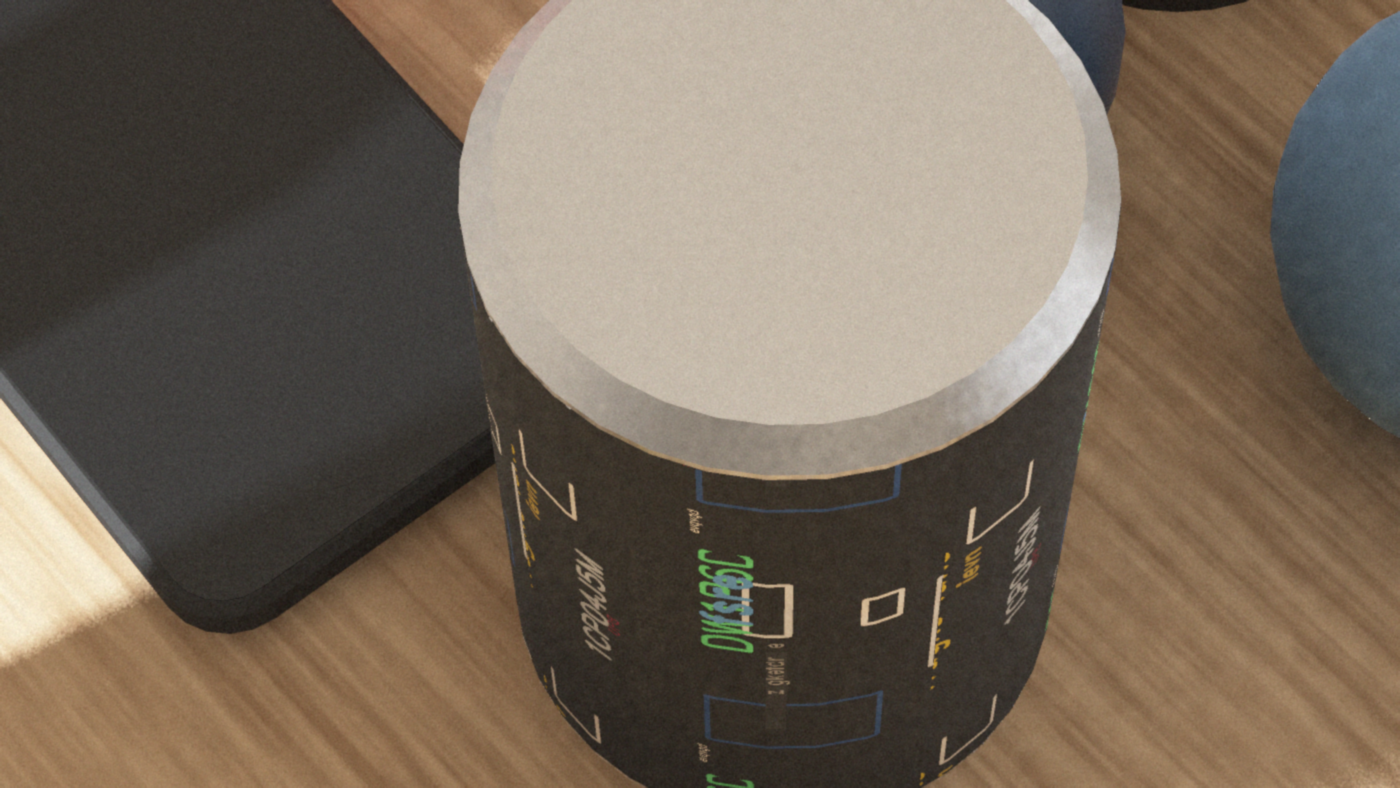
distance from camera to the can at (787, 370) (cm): 35.9
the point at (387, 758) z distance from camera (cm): 45.6
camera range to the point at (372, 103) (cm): 49.7
